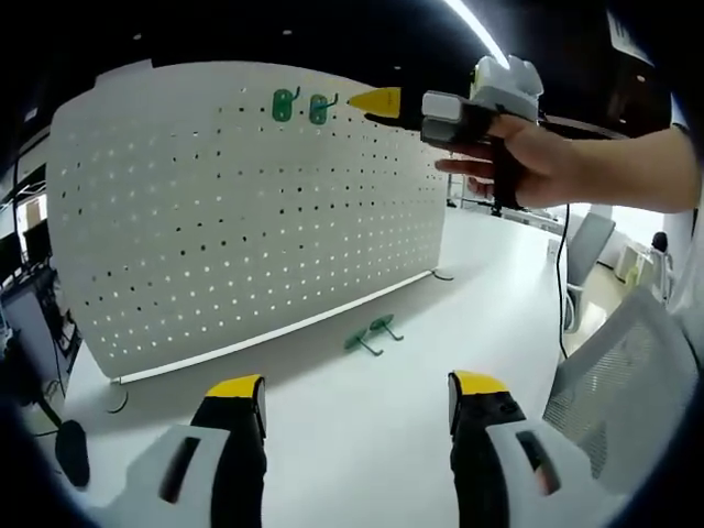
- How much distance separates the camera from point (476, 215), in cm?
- about 164.8 cm
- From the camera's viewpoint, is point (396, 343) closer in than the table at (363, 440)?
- no
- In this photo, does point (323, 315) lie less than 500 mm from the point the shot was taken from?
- yes
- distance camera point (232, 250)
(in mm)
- about 249 mm
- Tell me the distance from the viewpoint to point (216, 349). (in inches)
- about 10.5 in
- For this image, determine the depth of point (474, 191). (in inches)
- about 9.1 in
